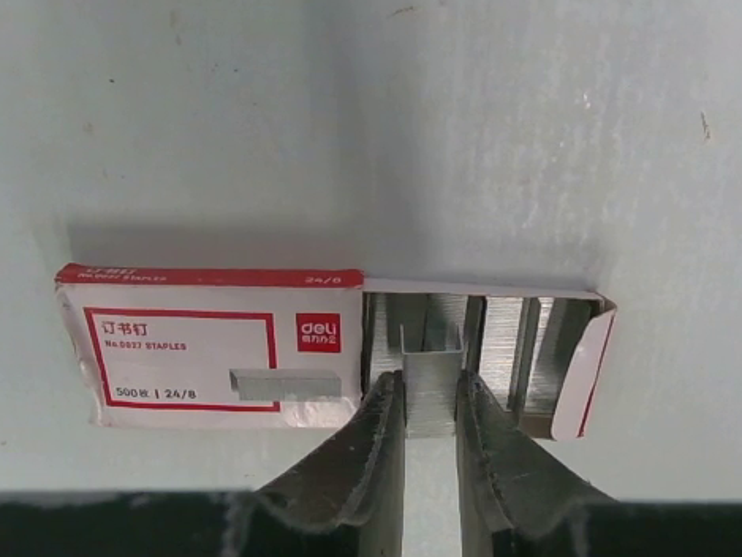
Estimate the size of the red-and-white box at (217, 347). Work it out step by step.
Physical size ~ 6.3 cm
Endpoints: (75, 345), (360, 350)
Size in the image = sqrt((360 - 75)**2 + (350 - 345)**2) = 285 px
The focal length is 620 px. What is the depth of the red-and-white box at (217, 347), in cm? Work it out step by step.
Depth = focal length * physical size / size in the image = 620 * 6.3 / 285 = 13.7 cm
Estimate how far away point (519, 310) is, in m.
0.144
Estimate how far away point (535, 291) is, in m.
0.144
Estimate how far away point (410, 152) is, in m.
0.132
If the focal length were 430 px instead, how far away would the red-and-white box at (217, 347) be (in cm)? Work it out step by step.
Depth = focal length * physical size / size in the image = 430 * 6.3 / 285 = 9.5 cm
